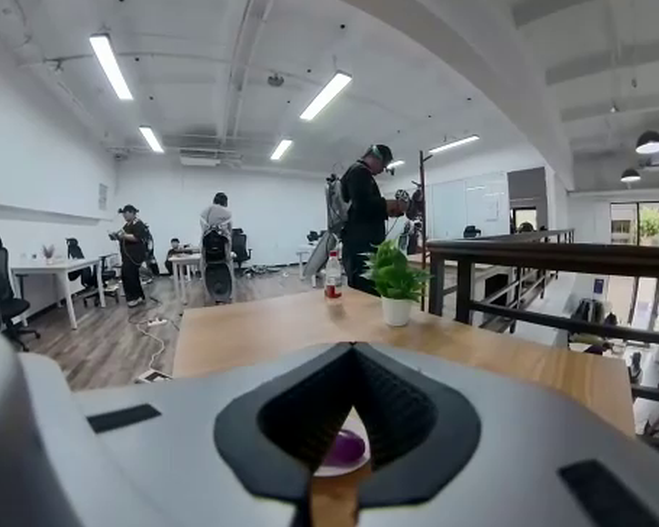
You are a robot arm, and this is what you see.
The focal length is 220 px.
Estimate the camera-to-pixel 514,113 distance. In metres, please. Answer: 1.25 metres
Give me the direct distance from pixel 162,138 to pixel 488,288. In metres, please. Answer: 6.65 metres
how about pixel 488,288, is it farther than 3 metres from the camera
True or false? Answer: False
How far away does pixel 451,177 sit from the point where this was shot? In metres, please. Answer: 4.62 metres
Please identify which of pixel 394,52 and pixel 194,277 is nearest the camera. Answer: Pixel 394,52
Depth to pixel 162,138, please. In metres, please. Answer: 4.01 metres
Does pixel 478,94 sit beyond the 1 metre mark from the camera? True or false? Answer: True
